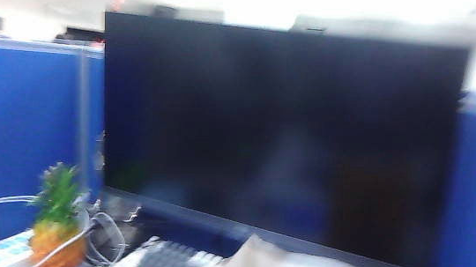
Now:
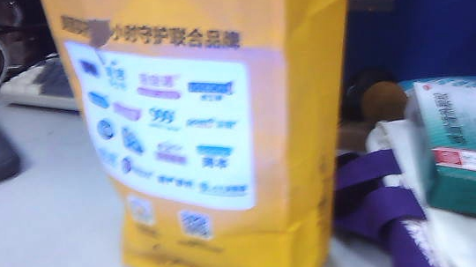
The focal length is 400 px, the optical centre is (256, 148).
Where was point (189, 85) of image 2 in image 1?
out of view
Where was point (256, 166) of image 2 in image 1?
out of view
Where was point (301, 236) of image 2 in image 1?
out of view
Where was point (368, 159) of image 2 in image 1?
out of view
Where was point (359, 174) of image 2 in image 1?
out of view
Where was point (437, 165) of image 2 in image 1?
out of view
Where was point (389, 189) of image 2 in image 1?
out of view
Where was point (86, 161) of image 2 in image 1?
out of view
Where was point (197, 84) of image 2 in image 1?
out of view
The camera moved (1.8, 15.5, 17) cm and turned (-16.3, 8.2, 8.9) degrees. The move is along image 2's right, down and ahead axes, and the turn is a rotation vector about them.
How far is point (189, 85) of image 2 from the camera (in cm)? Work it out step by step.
Match in image 1: out of view, so can't triangulate
Depth ≈ 19.5 cm
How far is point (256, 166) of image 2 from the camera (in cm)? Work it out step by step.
Match in image 1: out of view, so can't triangulate
Depth ≈ 21.0 cm
